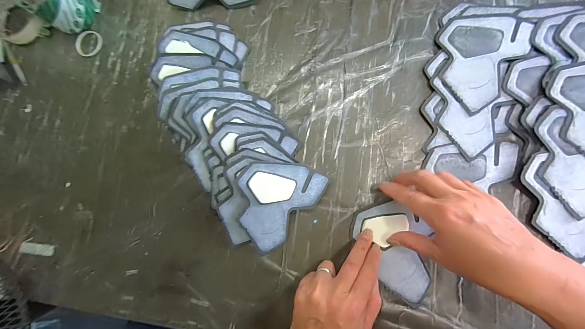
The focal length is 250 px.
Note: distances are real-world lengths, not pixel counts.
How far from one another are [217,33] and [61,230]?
0.367m

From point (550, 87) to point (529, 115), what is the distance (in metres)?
0.035

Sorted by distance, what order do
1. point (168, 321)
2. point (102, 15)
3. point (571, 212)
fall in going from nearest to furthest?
point (571, 212) < point (168, 321) < point (102, 15)

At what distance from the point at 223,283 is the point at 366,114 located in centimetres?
29.3

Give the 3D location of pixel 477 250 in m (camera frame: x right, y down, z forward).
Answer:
(0.152, 0.071, 0.202)

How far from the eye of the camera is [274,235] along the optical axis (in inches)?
12.51

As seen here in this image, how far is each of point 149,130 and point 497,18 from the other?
1.592 feet

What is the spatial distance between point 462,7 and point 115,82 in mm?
502

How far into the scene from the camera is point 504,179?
0.291 metres

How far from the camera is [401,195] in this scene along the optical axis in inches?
10.30

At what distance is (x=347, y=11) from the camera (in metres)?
0.340

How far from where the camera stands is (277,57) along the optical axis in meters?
0.352

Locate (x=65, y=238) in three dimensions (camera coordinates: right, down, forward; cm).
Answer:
(-33.1, 10.8, 36.0)

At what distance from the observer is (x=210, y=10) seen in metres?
0.369

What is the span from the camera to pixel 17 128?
15.79 inches

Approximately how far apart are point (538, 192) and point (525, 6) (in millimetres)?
225

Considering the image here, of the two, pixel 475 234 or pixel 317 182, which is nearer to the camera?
pixel 475 234

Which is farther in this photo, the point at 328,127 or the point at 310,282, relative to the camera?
the point at 328,127

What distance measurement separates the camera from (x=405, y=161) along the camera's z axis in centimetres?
31.2

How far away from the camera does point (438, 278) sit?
29.3cm

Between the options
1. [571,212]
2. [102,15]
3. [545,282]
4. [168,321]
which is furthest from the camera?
[102,15]

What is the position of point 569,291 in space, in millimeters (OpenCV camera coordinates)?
(200, 92, 178)
